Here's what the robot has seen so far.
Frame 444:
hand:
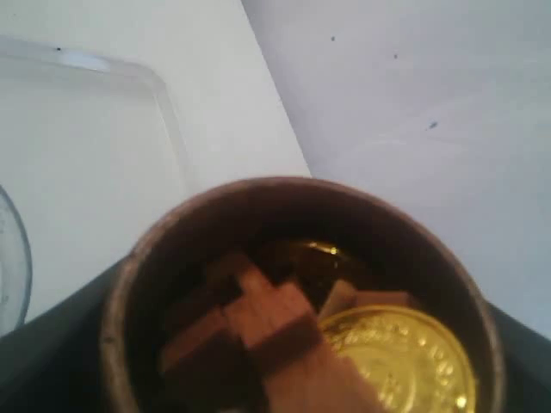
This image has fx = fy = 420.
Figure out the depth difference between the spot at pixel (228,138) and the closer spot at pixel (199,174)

Approx. 6.4 cm

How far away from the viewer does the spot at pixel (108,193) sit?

Approx. 32.1 cm

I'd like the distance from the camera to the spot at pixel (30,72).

Approx. 31.7 cm

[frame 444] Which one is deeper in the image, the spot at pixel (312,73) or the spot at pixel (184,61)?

The spot at pixel (312,73)

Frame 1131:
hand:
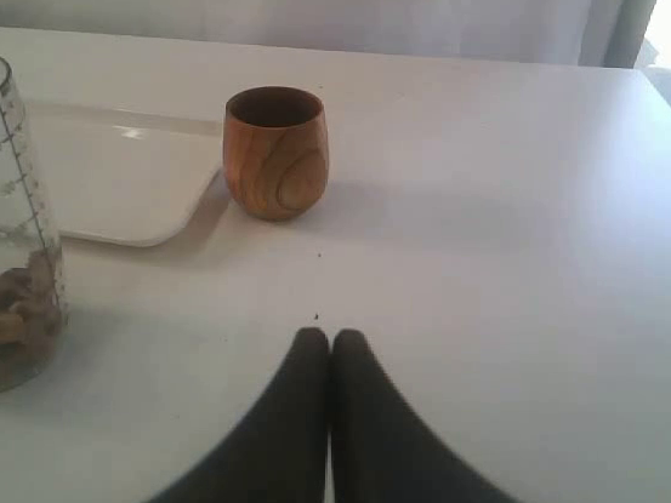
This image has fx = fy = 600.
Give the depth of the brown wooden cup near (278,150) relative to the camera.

Approx. 37.9 cm

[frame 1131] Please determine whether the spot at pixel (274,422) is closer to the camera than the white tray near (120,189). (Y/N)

Y

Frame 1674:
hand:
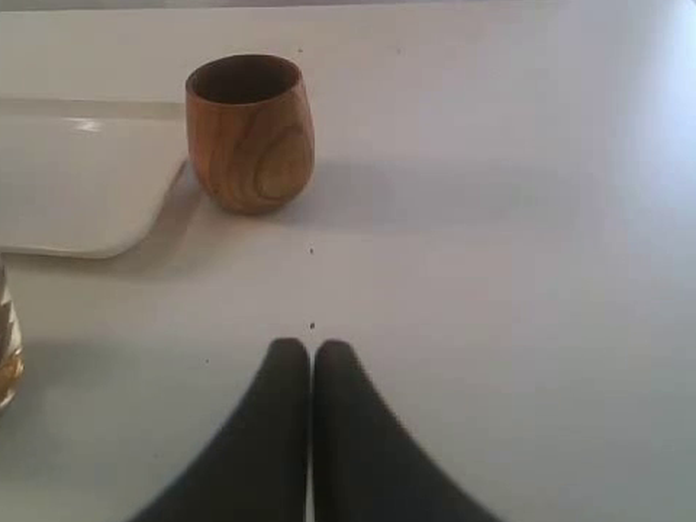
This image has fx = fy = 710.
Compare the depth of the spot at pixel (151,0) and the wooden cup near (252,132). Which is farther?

The spot at pixel (151,0)

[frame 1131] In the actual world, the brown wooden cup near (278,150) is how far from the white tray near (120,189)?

Approx. 14.4 cm

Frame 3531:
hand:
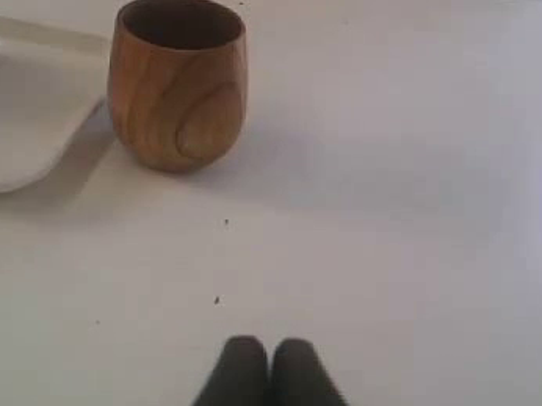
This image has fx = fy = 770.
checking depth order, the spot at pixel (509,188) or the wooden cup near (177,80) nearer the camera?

The wooden cup near (177,80)

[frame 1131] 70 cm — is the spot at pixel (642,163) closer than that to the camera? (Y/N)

Y

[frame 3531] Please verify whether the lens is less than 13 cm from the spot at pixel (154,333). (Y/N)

N

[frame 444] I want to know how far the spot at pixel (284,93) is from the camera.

Approx. 64.4 cm

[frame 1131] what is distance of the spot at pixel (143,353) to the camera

Approx. 32.4 cm

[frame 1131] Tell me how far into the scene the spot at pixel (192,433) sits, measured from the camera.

Approx. 28.5 cm

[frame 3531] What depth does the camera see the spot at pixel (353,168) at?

Approx. 44.4 cm

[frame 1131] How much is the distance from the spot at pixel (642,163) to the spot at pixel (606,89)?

Approx. 16.4 cm

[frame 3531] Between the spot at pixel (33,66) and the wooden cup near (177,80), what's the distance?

Approx. 16.5 cm

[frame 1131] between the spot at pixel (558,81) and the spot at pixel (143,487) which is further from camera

The spot at pixel (558,81)

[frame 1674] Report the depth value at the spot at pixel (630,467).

Approx. 29.1 cm

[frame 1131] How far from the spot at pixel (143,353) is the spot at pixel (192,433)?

Approx. 6.1 cm

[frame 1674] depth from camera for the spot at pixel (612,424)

Approx. 30.7 cm

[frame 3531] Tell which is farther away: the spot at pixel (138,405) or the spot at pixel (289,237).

The spot at pixel (289,237)

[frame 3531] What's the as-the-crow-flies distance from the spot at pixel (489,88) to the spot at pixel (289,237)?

Approx. 23.9 cm

